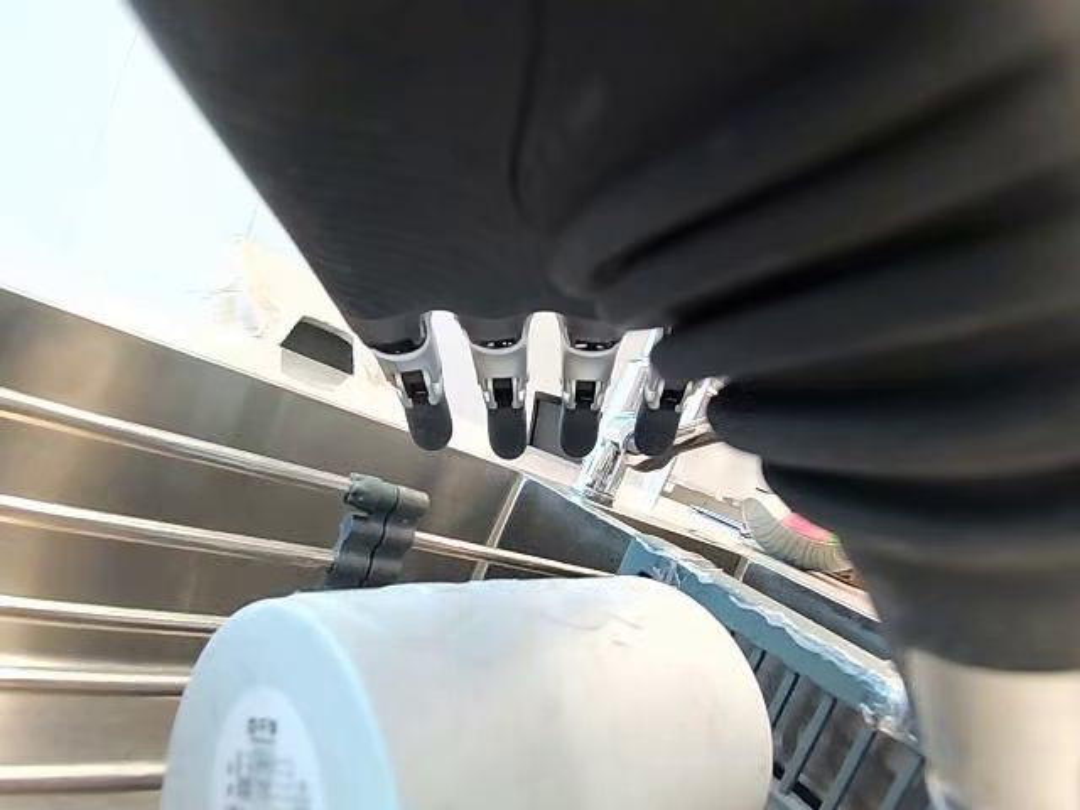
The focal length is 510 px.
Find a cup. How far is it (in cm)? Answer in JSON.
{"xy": [488, 691], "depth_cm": 9.9}
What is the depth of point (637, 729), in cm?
11.2
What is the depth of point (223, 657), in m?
0.114
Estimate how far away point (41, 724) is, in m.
0.212
